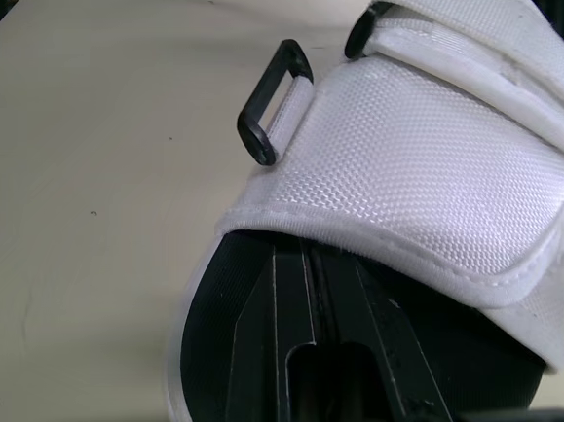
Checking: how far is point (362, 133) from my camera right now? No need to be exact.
89 mm
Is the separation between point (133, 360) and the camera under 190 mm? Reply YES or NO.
YES
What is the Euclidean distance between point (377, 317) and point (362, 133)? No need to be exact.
44 mm
